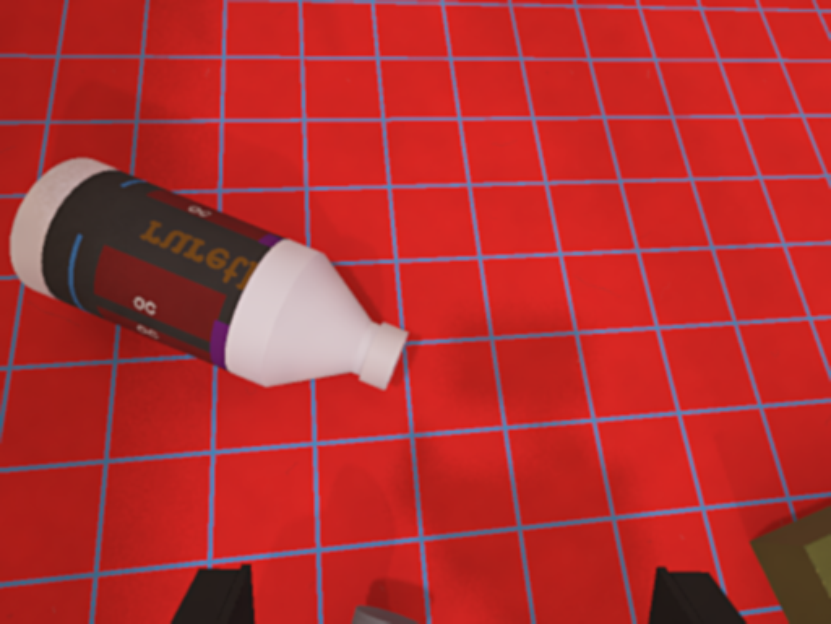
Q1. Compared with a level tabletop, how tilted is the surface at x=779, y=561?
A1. 90°

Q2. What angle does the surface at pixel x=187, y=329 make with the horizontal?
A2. 55°

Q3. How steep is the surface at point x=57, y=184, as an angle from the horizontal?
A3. 11°

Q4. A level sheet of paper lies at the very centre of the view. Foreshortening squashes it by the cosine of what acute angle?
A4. 21°

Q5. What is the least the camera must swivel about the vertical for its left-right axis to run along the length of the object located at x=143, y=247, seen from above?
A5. 22°

